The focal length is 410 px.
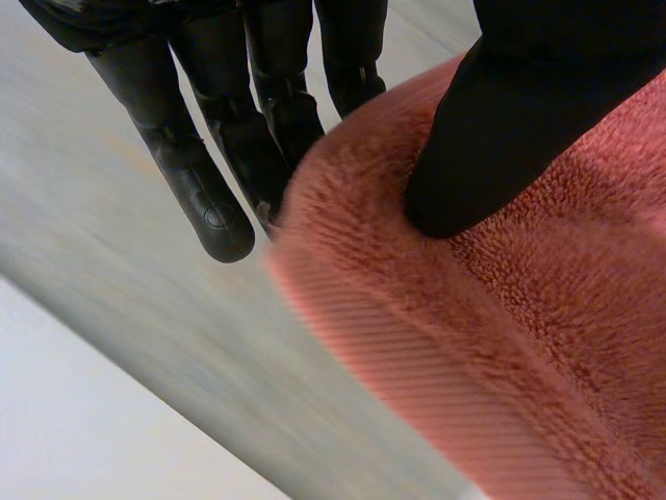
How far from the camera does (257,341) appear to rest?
50.8 cm

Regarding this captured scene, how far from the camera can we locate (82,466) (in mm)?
496

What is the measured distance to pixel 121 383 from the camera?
502 millimetres

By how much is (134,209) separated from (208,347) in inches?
7.70

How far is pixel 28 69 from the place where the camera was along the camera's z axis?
1.672ft

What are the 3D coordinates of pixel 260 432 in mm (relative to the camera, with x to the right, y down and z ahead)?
(-92, 224, 509)

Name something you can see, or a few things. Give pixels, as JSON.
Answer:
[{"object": "towel", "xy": [520, 345]}]

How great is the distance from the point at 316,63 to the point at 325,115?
6.6 cm

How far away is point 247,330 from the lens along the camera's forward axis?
508 mm

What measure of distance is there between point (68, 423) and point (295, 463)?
28.3 centimetres

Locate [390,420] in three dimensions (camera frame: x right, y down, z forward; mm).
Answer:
(70, 207, 504)

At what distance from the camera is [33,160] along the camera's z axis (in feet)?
1.676

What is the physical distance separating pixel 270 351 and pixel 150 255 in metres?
0.192

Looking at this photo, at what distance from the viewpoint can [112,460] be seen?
0.497 metres

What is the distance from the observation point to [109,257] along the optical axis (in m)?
0.511
